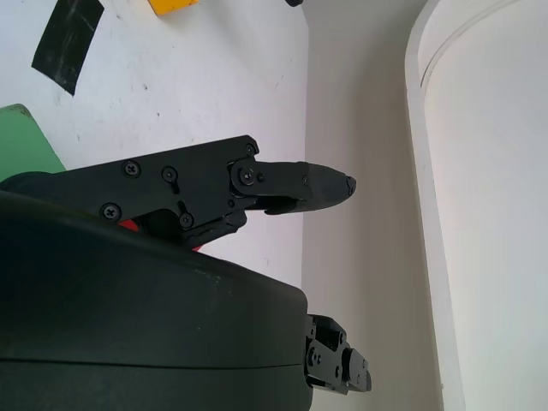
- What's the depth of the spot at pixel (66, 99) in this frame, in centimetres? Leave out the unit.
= 22.2
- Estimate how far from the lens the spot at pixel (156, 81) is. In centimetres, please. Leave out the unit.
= 31.7
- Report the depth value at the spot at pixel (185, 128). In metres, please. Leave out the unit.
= 0.362
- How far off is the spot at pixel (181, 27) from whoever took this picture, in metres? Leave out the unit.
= 0.366
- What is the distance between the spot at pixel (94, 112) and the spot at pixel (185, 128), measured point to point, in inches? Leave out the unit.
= 4.8
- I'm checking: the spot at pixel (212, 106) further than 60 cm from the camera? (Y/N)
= N
